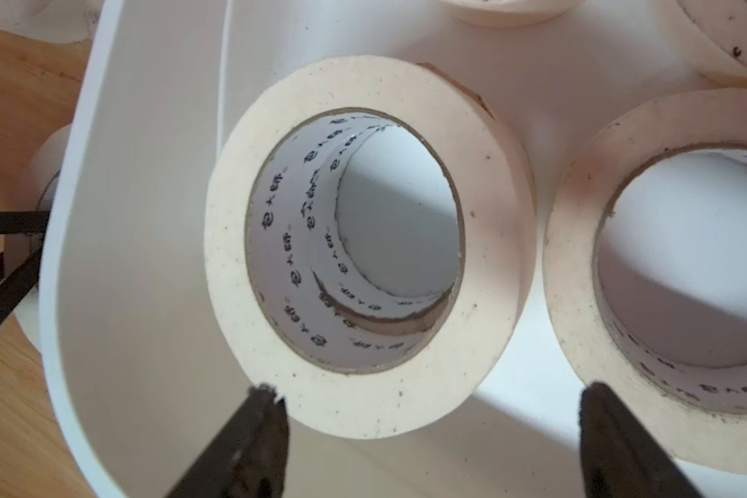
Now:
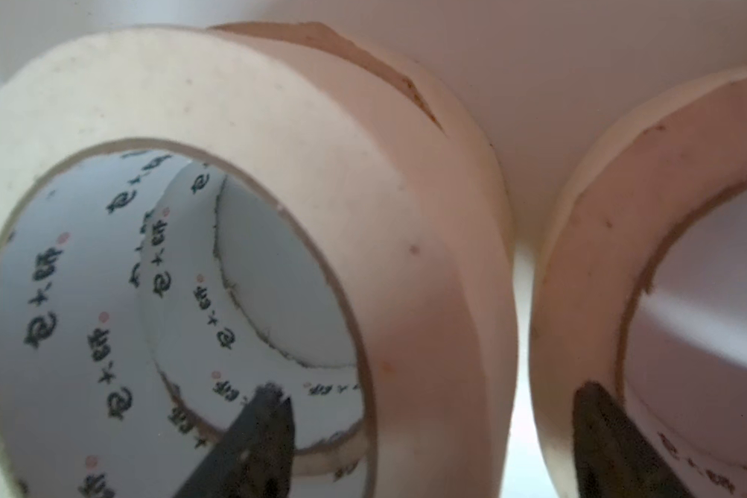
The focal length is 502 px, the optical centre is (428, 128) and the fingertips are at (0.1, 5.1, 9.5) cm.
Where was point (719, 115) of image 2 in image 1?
[648, 118]
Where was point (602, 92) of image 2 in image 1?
[593, 115]
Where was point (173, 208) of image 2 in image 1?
[321, 177]
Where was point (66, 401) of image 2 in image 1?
[274, 265]
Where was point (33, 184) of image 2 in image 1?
[290, 130]
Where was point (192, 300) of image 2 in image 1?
[324, 240]
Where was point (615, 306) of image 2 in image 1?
[592, 223]
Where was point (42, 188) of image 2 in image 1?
[293, 133]
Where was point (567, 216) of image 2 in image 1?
[565, 175]
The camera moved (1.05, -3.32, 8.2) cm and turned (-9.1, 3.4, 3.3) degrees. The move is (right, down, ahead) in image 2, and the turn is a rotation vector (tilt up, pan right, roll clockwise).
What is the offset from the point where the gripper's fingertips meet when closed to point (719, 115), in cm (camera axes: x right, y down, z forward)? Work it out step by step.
In image 1: (648, 118)
Lens distortion: small
With the camera's turn undone = (648, 118) rotated by (9.1, -3.4, -3.3) degrees = (614, 27)
Disparity in x = 614 - 719 = -105 px
Pixels from centre = 614 - 428 = 186 px
Depth = (focal length × move right - pixels from centre × move ahead) / disparity = (502 × 1.05 - 186 × 8.2) / (-105) = (527.1 - 1525.2) / (-105) = -998.1 / (-105) = 9.5 cm
Right of the camera = (x - centre x) × depth / focal length = (719 - 428) × 9.5 / 502 = 5.5 cm
Down from the camera = (y - centre y) × depth / focal length = (115 - 128) × 9.5 / 502 = -0.2 cm
From the fingertips = (right, down, depth) - fingertips = (5.5, -0.2, 9.5) - (0.1, 5.1, 9.5) = (5.4, -5.3, 0.0) cm
Would closing now pinch that exact spot? no
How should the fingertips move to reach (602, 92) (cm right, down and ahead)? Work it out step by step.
In image 1: (593, 115)
Lens distortion: small
With the camera's turn undone = (593, 115) rotated by (9.1, -3.4, -3.3) degrees = (560, 26)
Disparity in y = 26 - 92 = -66 px
Pixels from centre = 26 - 128 = -102 px
Depth = (focal length × move down - pixels from centre × move ahead) / disparity = (502 × (-3.32) - (-102) × 8.2) / (-66) = (-1666.64 - (-836.4)) / (-66) = -830.24 / (-66) = 12.6 cm
Right of the camera = (x - centre x) × depth / focal length = (602 - 428) × 12.6 / 502 = 4.4 cm
Down from the camera = (y - centre y) × depth / focal length = (92 - 128) × 12.6 / 502 = -0.9 cm
From the fingertips = (right, down, depth) - fingertips = (4.4, -0.9, 12.6) - (0.1, 5.1, 9.5) = (4.3, -6.0, 3.1) cm
Would closing now pinch that exact spot? no
